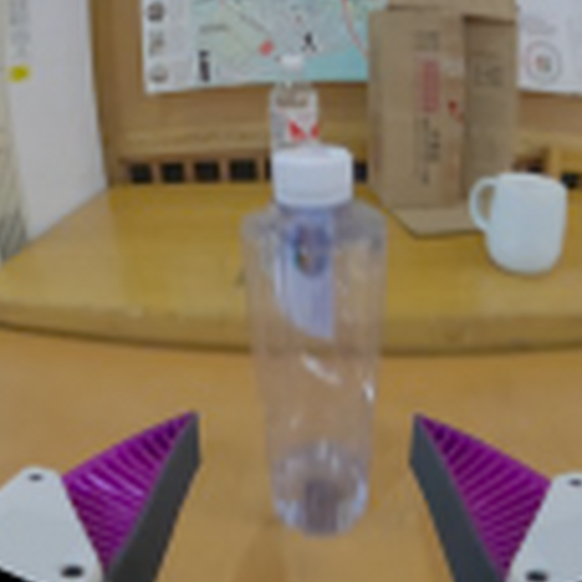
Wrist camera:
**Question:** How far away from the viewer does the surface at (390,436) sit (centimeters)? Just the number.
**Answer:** 33.5

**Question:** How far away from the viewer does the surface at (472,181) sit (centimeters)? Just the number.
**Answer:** 65.9

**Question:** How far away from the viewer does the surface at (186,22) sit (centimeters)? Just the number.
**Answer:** 72.3

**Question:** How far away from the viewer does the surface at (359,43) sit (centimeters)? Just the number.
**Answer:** 70.8

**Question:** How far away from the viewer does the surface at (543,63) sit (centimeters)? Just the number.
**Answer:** 66.6

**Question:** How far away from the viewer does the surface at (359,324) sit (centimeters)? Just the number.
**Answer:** 18.9

